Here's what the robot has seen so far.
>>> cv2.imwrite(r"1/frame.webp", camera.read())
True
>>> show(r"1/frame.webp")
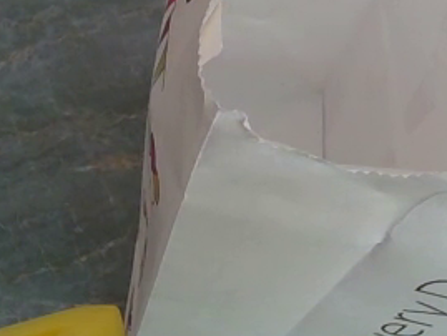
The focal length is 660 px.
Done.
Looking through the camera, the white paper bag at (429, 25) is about 0.284 m away.
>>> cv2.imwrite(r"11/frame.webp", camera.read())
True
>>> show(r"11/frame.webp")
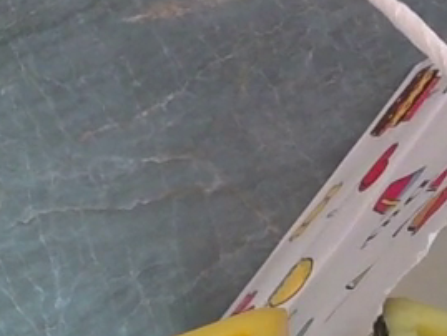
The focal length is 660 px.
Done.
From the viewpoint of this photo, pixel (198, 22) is 0.368 m away.
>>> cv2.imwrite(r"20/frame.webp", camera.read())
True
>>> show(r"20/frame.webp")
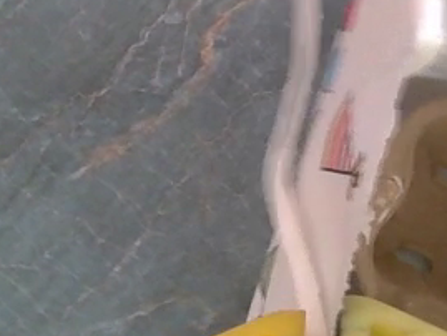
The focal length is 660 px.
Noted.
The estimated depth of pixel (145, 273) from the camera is 0.352 m.
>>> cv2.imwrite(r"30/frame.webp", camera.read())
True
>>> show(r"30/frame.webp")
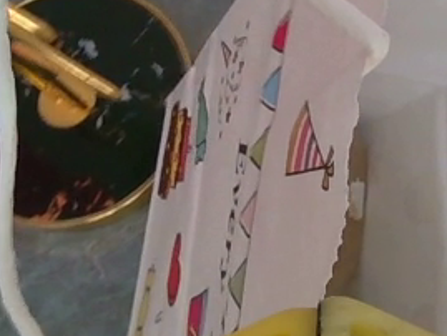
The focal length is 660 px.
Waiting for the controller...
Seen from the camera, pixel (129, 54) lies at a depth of 0.414 m.
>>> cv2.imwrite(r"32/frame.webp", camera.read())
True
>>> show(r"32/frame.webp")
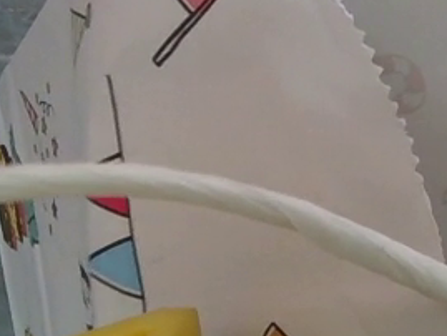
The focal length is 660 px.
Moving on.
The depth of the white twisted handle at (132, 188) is 0.096 m.
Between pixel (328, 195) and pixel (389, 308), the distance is 0.017 m.
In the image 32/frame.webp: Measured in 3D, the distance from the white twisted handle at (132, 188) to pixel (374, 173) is 0.034 m.
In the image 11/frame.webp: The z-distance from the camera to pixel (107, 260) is 0.343 m.
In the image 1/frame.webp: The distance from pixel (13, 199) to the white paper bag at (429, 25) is 0.241 m.
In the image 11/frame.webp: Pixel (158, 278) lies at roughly 0.345 m from the camera.
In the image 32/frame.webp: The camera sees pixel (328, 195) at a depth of 0.092 m.
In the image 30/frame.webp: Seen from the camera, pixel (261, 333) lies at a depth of 0.083 m.
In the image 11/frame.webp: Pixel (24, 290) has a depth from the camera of 0.336 m.
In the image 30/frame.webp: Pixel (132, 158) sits 0.399 m from the camera.
